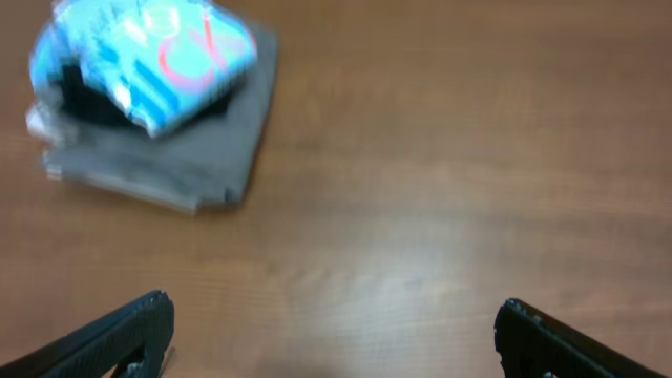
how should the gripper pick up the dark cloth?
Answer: move the shiny thing off it first, then pinch a free edge gently so it doesn't bunch up.
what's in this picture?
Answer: a shiny blue item with pink markings is resting on a folded dark grey cloth on a brown wooden surface, with two black gripper fingers at the bottom edge.
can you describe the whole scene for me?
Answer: it's a blurry view of a brown wood-grain surface with light reflecting off it. in the top left there's a folded dark grey cloth with a glossy blue item on top, and the rest of the surface is mostly bare. the tips of a black gripper show at the bottom left and bottom right.
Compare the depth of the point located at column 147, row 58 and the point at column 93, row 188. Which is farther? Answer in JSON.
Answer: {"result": "point at column 93, row 188"}
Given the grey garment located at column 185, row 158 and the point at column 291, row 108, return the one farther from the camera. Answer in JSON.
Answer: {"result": "point at column 291, row 108"}
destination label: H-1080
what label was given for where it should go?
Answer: the label is H-1080.
